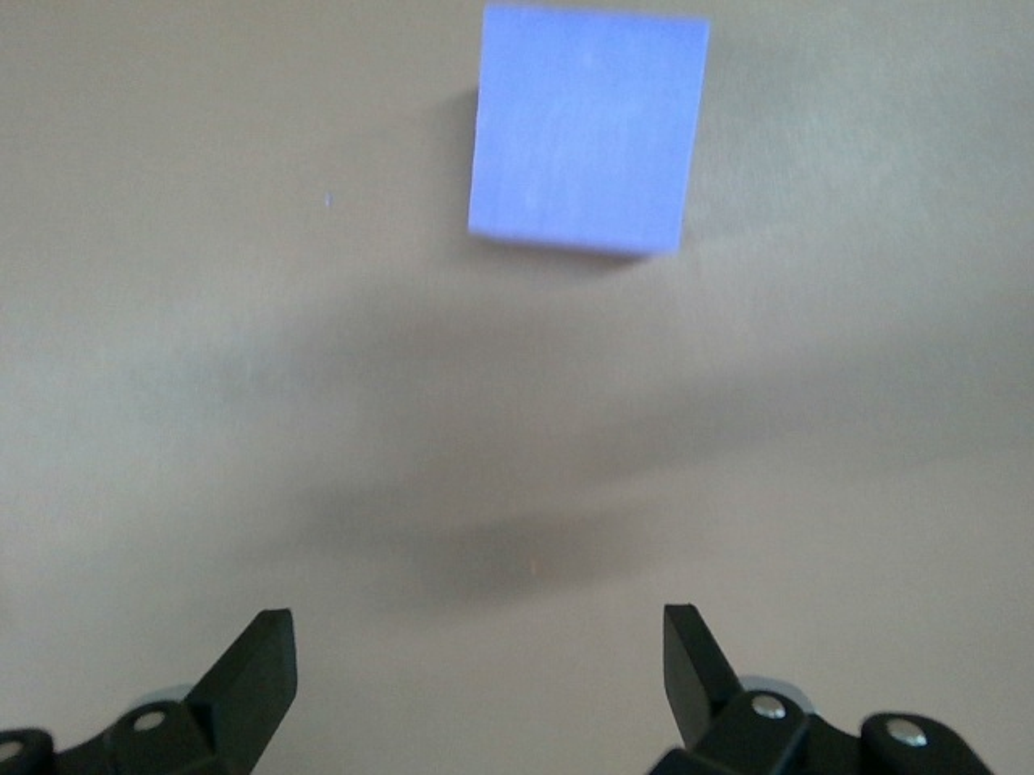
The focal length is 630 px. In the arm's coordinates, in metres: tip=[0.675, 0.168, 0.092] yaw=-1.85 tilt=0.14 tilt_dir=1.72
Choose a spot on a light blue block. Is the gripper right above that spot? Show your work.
Light blue block: at (590, 92)
Going straight down, the gripper lands at: (522, 495)
Gap right in the picture: about 0.027 m
Gap up in the picture: about 0.140 m
Picture right, in the arm's axes = (cos(yaw), sin(yaw)) = (cos(-1.85), sin(-1.85)) = (-0.276, -0.961)
Picture up, in the arm's axes = (-sin(yaw), cos(yaw)) = (0.961, -0.276)
Move = gap right * picture right + gap up * picture up = 0.027 * (-0.276, -0.961) + 0.140 * (0.961, -0.276) = (0.127, -0.065) m
Goal = tip + move = (0.675, 0.168) + (0.127, -0.065) = (0.802, 0.103) m
Length of the move = sqrt(0.127^2 + (-0.065)^2) = 0.143 m
Lined up (within 0.02 m)? 0.143 >= 0.02, so no
